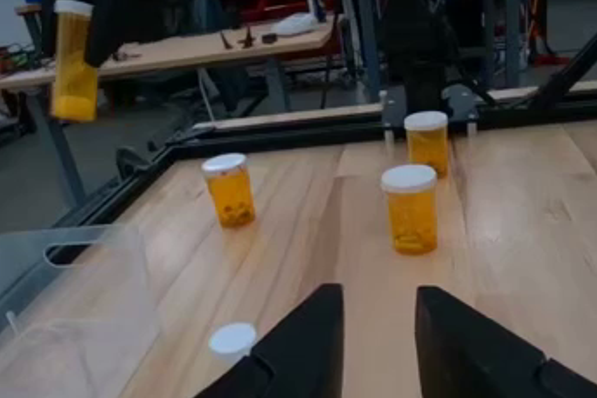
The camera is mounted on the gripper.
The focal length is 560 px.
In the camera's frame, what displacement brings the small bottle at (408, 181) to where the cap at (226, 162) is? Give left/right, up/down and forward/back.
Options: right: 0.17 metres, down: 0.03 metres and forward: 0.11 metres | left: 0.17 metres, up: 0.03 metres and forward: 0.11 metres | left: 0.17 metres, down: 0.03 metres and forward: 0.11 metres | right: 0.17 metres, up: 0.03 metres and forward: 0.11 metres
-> left: 0.17 metres, up: 0.03 metres and forward: 0.11 metres
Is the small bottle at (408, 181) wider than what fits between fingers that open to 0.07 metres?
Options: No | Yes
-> No
